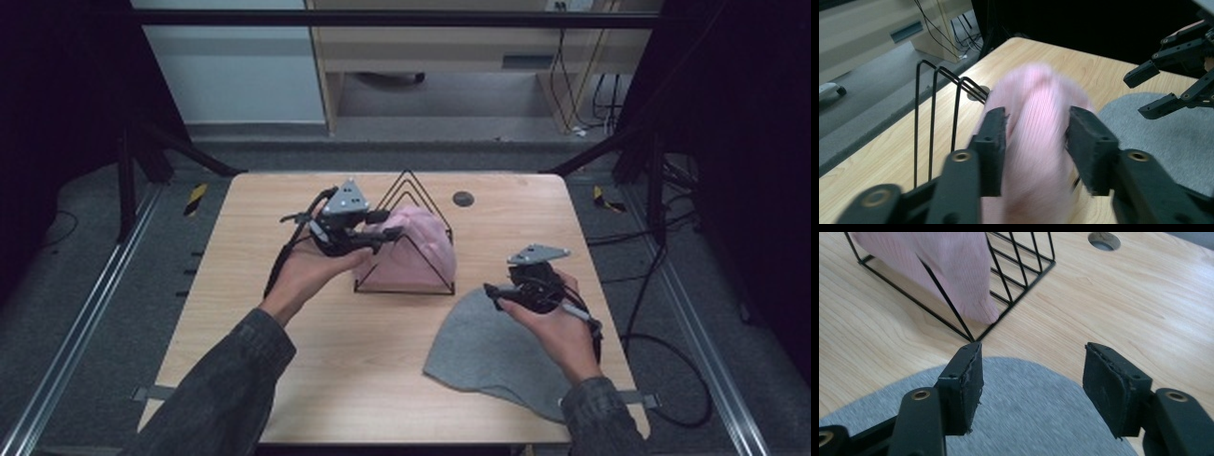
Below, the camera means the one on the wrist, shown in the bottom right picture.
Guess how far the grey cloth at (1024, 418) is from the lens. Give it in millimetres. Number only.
168
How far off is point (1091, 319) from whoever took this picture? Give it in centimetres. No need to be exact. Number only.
23
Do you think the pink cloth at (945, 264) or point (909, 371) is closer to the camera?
pink cloth at (945, 264)
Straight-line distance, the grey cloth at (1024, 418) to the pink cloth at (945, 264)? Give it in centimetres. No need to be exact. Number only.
13
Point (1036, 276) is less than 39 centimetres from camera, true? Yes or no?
Yes.
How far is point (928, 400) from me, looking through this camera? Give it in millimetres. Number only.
64
